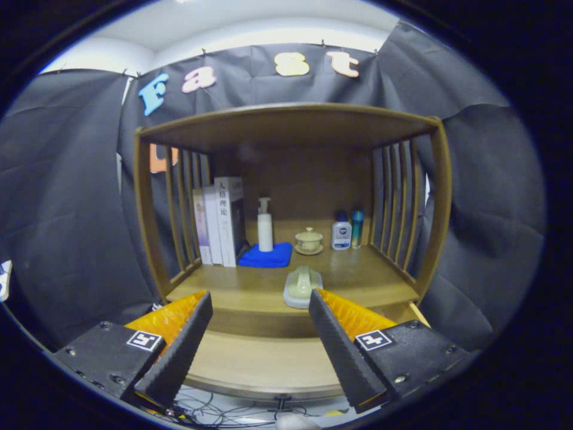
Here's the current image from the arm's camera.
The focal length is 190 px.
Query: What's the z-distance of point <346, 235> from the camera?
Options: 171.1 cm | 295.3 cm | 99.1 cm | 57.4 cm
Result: 57.4 cm
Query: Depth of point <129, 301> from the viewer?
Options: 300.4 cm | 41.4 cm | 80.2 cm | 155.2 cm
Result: 80.2 cm
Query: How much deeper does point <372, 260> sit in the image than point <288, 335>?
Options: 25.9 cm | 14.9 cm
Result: 14.9 cm
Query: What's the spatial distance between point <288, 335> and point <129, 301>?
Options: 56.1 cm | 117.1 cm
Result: 117.1 cm
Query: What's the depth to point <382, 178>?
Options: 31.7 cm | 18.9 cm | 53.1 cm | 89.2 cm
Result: 53.1 cm
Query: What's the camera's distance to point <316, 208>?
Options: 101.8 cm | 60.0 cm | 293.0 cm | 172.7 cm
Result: 60.0 cm
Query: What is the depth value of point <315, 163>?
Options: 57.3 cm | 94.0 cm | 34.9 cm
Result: 57.3 cm
